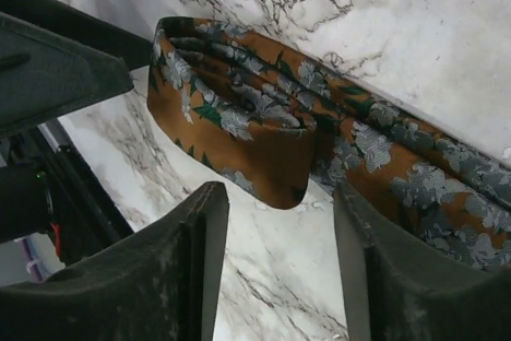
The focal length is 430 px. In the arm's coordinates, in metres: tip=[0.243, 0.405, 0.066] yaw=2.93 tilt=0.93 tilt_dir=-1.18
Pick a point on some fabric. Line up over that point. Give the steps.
Fabric: pixel (341, 138)
Where the gripper would land: (334, 172)
Error right in the image ≈ 0.003 m
Error up in the image ≈ 0.015 m
Image right, in the arm's axes = (cos(yaw), sin(yaw)) = (cos(2.93), sin(2.93)) = (-0.978, 0.210)
Image up, in the arm's axes = (-sin(yaw), cos(yaw)) = (-0.210, -0.978)
Move = error right × image right + error up × image up = 0.003 × (-0.978, 0.210) + 0.015 × (-0.210, -0.978) = (-0.006, -0.014) m
Goal = tip + move = (0.243, 0.405) + (-0.006, -0.014) = (0.237, 0.391) m
Distance to move = √((-0.006)² + (-0.014)²) = 0.015 m
Lined up already (within 0.02 m)? 0.015 < 0.02, so yes
